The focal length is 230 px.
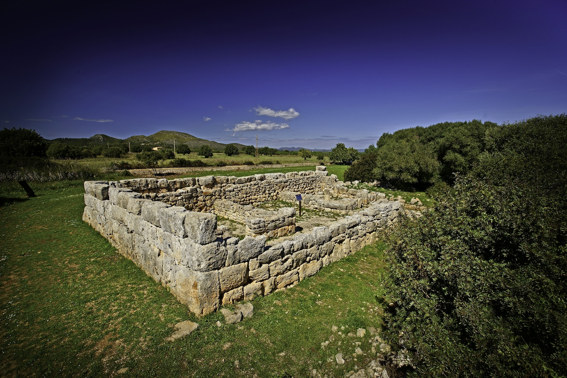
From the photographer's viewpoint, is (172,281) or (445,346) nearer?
(445,346)

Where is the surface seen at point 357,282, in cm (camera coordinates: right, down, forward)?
(241, 304, 756)

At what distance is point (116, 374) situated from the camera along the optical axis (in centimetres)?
421

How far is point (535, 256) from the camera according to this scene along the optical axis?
2959mm

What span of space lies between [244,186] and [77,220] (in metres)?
9.44

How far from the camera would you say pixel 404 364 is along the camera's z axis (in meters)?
4.15

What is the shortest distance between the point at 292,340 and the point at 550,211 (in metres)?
5.00

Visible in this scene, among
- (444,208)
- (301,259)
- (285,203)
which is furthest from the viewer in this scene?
(285,203)

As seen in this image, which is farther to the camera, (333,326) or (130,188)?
(130,188)

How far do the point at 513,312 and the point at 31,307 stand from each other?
9672mm

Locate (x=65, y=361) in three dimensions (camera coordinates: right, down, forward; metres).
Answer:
(-4.16, 3.30, 4.43)

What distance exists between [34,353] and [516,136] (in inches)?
854

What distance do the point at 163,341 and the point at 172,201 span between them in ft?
34.4

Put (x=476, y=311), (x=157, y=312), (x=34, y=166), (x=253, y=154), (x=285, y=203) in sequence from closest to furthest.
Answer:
(x=476, y=311) → (x=157, y=312) → (x=285, y=203) → (x=34, y=166) → (x=253, y=154)

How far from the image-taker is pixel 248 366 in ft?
14.7

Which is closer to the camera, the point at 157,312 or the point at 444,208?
the point at 444,208

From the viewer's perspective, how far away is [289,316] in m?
5.85

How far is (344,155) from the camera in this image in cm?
4844

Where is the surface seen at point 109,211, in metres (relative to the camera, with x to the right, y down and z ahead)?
(-6.97, 0.89, 9.27)

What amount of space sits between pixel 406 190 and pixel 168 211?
2272 centimetres

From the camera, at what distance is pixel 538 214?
3.12 meters

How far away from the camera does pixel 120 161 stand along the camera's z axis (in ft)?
110

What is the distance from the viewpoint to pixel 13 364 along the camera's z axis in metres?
4.34
